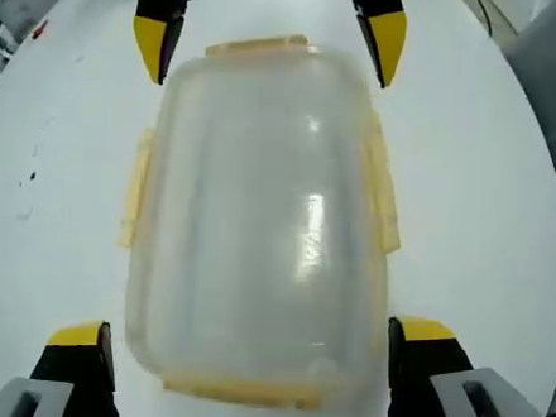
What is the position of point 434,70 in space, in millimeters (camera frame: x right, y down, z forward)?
(160, -134, 208)

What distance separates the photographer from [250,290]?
0.538 ft

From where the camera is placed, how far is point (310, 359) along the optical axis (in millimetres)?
146

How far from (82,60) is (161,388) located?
447 millimetres

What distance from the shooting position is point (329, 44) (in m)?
0.228

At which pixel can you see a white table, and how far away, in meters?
[42, 224], 0.201 meters

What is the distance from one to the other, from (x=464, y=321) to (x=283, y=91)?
9.02 inches

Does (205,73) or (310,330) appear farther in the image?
(205,73)

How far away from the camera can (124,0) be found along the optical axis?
0.344 m

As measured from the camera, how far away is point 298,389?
0.459 ft

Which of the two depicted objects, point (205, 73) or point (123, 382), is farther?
point (205, 73)

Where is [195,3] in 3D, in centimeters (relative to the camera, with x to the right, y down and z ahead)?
(-11.1, -29.4, 28.7)

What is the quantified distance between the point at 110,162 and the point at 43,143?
0.152 metres

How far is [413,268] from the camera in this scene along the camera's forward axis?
160 millimetres

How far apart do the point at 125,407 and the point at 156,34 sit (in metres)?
0.263

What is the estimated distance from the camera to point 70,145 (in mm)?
227

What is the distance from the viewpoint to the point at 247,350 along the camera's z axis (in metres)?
0.151

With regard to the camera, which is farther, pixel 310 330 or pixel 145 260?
pixel 145 260

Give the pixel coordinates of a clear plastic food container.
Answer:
(263, 217)
